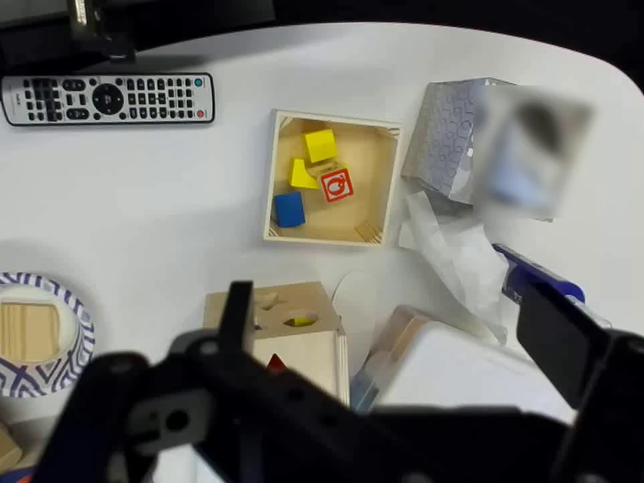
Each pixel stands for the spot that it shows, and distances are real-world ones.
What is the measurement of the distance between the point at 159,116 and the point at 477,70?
35.2cm

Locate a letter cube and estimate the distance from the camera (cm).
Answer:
(337, 186), 50.2 cm

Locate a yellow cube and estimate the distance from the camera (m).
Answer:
[319,145], 0.505 m

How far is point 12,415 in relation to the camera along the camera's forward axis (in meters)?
0.571

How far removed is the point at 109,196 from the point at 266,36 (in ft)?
0.786

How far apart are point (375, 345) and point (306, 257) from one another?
149mm

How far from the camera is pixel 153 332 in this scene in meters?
0.577

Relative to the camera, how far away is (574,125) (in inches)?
17.17

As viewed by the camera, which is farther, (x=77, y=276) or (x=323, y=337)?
(x=77, y=276)

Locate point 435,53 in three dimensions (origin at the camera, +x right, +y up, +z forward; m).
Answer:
(0.123, 0.206, 0.547)

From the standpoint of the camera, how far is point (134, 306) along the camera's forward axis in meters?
0.563

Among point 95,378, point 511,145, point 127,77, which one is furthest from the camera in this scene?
point 127,77

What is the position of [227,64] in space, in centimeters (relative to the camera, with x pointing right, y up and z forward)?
(-9.9, 18.5, 50.8)

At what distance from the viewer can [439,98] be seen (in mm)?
503

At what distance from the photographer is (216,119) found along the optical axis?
1.713 feet

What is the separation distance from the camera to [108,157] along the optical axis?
512mm

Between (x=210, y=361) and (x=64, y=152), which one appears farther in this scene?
(x=64, y=152)

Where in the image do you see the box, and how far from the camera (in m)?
(369,174), 0.569 m

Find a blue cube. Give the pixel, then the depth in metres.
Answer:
(289, 208), 0.539 metres

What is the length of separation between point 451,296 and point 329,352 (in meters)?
0.235

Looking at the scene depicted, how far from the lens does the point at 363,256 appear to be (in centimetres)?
60.2
